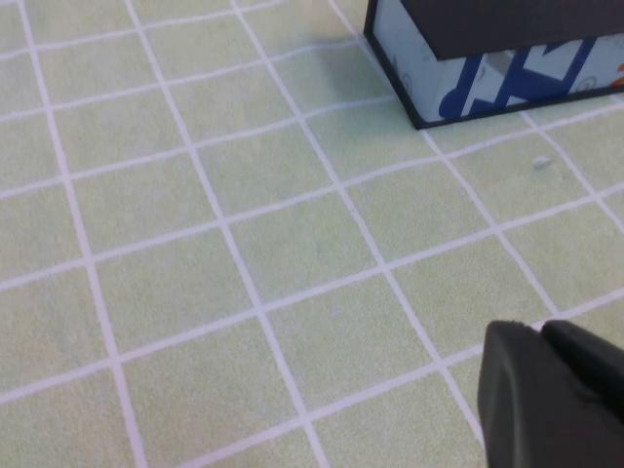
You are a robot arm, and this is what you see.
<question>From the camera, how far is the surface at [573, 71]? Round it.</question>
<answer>Close to 10 inches.</answer>
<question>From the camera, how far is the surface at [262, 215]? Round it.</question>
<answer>Close to 9 inches.</answer>
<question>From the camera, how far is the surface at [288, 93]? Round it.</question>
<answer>Close to 10 inches.</answer>
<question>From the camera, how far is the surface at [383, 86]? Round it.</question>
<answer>Close to 11 inches.</answer>
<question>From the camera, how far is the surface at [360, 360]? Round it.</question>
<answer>Close to 8 inches.</answer>
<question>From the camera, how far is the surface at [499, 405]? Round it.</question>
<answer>Close to 4 inches.</answer>
